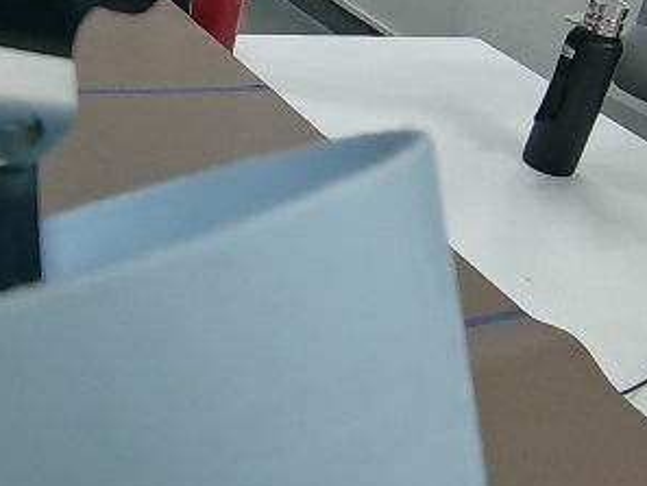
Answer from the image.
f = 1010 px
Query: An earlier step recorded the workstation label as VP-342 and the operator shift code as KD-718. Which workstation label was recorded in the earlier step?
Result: VP-342
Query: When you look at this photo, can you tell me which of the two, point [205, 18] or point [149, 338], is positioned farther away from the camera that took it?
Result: point [205, 18]
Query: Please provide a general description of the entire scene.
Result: A light blue, open-topped container resembling a cup fills much of the foreground, with a dark and silvery object partly visible at the left edge. Behind it is a brown surface marked with blue lines, beside a white surface on which a black bottle stands. A red object is partly visible near the top of the view.
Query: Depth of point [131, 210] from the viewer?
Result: 8.6 inches
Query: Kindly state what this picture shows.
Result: The picture shows a close view of a light blue, cup-like container in front of brown and white surfaces, with a black bottle standing in the background.
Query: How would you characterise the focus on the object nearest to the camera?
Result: The nearest object appears soft and somewhat blurred.
